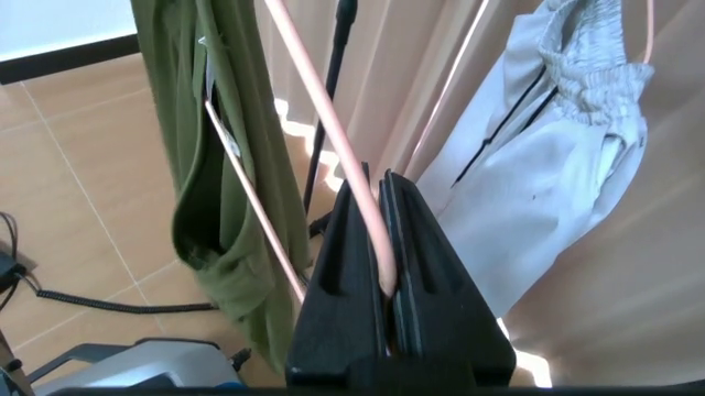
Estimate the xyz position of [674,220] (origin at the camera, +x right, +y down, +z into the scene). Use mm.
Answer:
(646, 44, 699)

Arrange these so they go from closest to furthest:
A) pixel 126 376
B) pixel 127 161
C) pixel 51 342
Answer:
pixel 126 376 < pixel 51 342 < pixel 127 161

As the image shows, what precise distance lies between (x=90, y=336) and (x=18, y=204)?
52.9cm

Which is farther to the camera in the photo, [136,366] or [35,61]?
[35,61]

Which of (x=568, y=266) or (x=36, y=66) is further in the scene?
(x=36, y=66)

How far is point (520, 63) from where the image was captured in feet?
1.556

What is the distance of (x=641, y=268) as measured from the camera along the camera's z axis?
2.635ft

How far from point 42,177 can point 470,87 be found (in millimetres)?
1369

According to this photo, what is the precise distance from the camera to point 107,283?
1.033 metres

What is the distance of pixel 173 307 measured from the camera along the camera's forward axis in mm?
1020

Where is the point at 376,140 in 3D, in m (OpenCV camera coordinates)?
(0.089, -0.192, 1.185)

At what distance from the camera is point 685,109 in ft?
1.927

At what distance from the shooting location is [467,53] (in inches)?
30.56

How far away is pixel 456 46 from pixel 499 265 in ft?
2.028

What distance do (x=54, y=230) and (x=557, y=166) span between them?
135.0cm

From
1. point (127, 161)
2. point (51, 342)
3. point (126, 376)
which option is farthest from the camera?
point (127, 161)

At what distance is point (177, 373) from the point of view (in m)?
0.662

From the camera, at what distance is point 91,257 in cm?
106.7

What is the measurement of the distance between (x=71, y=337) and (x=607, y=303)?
1.417m

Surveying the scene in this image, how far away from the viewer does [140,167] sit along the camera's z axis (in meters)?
1.270

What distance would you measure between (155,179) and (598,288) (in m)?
1.401

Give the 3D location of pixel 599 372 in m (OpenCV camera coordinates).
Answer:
(0.755, 0.526, 1.062)

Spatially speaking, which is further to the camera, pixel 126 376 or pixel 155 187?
pixel 155 187
